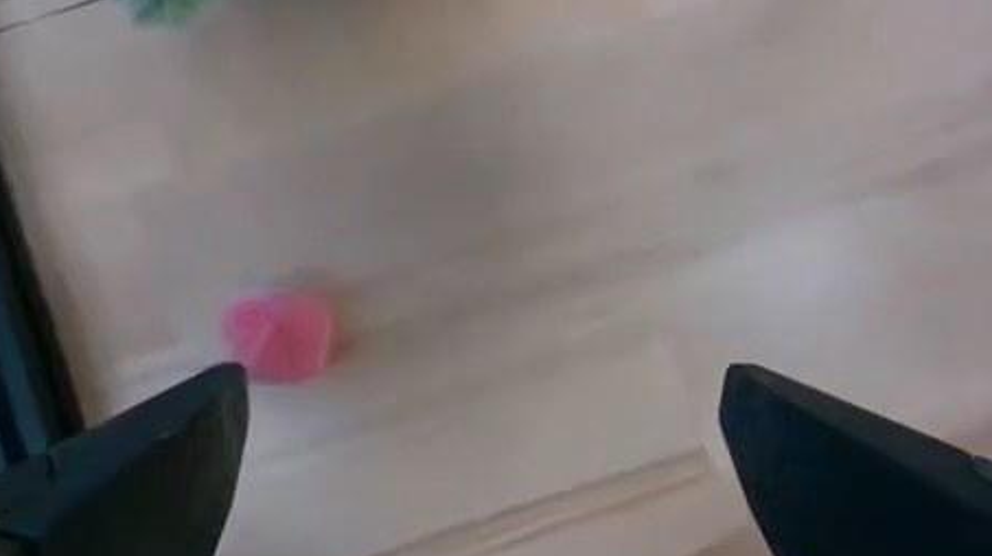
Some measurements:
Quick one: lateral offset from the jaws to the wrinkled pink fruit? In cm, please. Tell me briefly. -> I'd say 5.3 centimetres left.
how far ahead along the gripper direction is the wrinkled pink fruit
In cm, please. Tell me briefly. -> 7.9 centimetres ahead.
